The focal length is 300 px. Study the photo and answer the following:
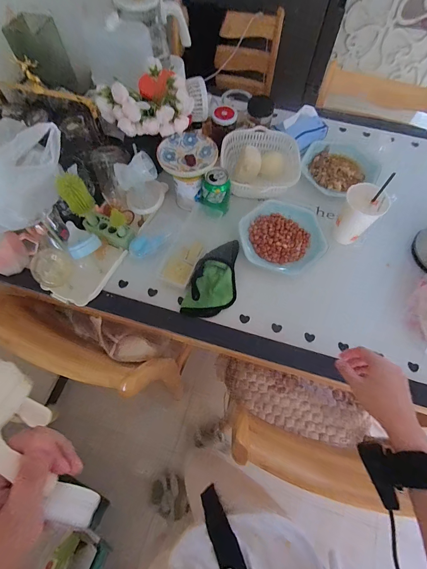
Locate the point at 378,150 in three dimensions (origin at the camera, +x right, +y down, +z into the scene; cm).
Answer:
(44.7, -36.3, 81.3)

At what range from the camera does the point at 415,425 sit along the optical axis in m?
0.35

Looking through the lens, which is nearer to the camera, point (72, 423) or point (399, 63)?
point (72, 423)

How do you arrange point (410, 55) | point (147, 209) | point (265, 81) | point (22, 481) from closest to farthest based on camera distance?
point (22, 481)
point (147, 209)
point (265, 81)
point (410, 55)

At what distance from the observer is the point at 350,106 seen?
0.97 meters

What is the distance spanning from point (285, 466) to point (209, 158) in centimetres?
62.6

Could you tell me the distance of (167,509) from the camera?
3.411 ft

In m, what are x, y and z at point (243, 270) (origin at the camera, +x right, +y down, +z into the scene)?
(0.069, -0.033, 0.683)

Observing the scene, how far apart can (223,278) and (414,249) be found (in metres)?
0.46

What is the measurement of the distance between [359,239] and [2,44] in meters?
0.97

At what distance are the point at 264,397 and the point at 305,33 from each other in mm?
1434

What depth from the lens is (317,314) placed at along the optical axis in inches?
25.78

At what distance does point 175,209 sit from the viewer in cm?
72.8

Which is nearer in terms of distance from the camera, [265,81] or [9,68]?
[9,68]

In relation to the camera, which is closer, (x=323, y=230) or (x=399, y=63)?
(x=323, y=230)

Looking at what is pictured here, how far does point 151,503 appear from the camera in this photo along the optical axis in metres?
1.09

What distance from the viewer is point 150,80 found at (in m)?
0.67

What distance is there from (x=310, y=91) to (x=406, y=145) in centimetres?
76.5

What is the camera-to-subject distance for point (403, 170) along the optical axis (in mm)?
800

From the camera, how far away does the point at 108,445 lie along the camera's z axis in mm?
1221

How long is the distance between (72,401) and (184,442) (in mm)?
498

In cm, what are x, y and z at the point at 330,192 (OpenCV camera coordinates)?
(29.8, -23.4, 76.3)

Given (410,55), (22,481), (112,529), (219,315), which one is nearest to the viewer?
(22,481)
